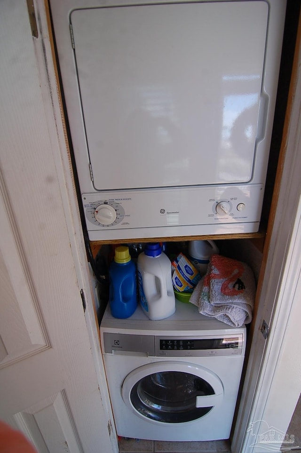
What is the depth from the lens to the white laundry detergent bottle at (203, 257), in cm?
123.1
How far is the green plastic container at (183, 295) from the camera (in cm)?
120.0
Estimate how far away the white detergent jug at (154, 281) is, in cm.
107.3
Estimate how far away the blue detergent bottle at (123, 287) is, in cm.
109.2
